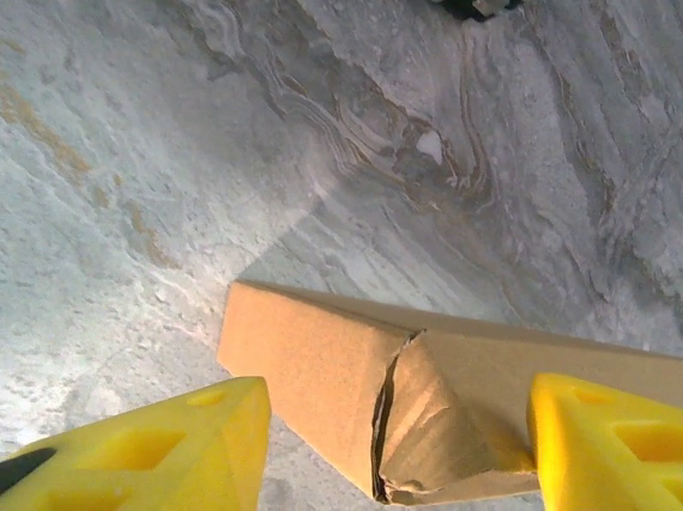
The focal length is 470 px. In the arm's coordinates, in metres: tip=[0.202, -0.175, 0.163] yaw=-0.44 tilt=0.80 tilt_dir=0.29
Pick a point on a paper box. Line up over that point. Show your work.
Paper box: pixel (325, 356)
Going straight down, the gripper lands at: (196, 315)
Offset right in the image ~ 0.013 m
Offset up in the image ~ -0.002 m
Image right, in the arm's axes = (cos(yaw), sin(yaw)) = (cos(-0.44), sin(-0.44)) = (0.905, -0.426)
Image up, in the arm's axes = (-sin(yaw), cos(yaw)) = (0.426, 0.905)
Move = offset right * image right + offset up * image up = 0.013 * (0.905, -0.426) + (-0.002) * (0.426, 0.905) = (0.011, -0.007) m
Target = tip + move = (0.202, -0.175) + (0.011, -0.007) = (0.213, -0.182) m
Length of the move = sqrt(0.011**2 + (-0.007)**2) = 0.013 m
Already lined up (within 0.02 m)? 0.013 < 0.02, so yes
